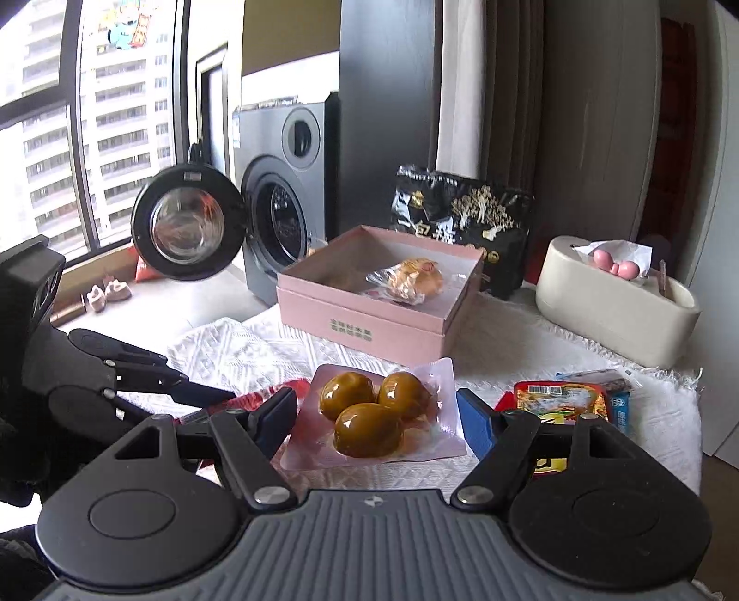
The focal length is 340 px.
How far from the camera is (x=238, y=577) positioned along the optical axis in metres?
0.036

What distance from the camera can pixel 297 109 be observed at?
84.0cm

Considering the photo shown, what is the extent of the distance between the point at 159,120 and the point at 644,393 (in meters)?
2.428

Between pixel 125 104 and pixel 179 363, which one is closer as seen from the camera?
pixel 179 363

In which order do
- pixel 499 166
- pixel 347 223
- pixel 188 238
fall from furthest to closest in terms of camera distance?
1. pixel 188 238
2. pixel 347 223
3. pixel 499 166

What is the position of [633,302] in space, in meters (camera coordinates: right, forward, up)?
(0.312, 0.329, 0.012)

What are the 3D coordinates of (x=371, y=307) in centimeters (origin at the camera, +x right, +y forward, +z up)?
(-0.2, 33.6, 0.5)

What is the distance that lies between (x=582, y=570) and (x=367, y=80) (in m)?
0.850

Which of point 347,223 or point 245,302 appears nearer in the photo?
point 347,223

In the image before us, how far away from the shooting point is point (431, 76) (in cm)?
53.1

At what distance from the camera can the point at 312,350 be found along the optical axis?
14.58 inches

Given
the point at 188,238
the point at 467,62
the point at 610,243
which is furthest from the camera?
the point at 188,238

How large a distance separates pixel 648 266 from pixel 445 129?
0.407m

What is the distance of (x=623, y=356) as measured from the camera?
361mm

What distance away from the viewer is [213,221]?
1.234 metres

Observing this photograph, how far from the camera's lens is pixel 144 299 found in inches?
58.29

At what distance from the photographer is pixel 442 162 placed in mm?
581

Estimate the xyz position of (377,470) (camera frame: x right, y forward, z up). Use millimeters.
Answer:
(3, 240, -118)

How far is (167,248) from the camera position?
47.43 inches

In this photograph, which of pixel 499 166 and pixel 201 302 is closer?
pixel 499 166

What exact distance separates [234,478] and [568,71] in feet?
3.071

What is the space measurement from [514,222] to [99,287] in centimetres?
203.9

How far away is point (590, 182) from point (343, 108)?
646 mm
